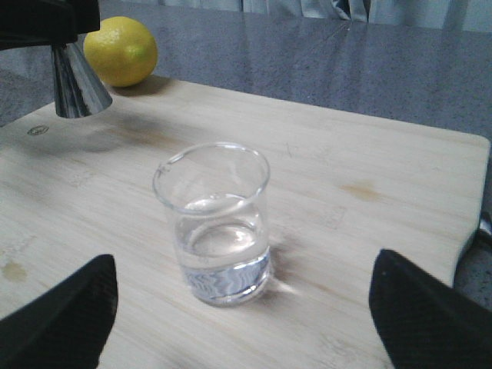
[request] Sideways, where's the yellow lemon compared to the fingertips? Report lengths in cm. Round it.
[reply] left by 11 centimeters
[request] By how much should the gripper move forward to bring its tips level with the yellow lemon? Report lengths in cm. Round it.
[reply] 27 centimeters
